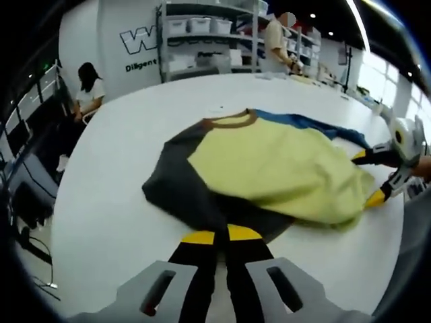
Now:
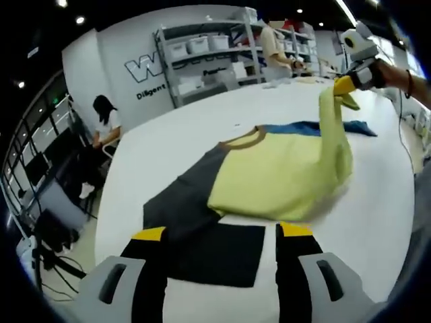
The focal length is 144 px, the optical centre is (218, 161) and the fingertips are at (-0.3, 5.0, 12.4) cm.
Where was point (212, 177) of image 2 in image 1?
[190, 153]
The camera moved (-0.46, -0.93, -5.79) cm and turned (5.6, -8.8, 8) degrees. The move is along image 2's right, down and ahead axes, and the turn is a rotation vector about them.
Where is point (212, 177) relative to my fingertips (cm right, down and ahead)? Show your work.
Match in image 1: (190, 153)
Lens distortion: small
Corrected for the turn = (190, 153) rotated by (-5.6, 8.8, -8) degrees = (213, 169)
Parallax in y = 169 - 177 = -8 px, too small to triangulate
Depth ≈ 28.1 cm
Right of the camera ≈ -1.2 cm
Down from the camera ≈ 3.3 cm
Offset = (right, down, depth) - fingertips = (-1.2, 3.3, 28.1) - (-0.3, 5.0, 12.4) = (-0.9, -1.7, 15.7) cm
Between the fingers? no
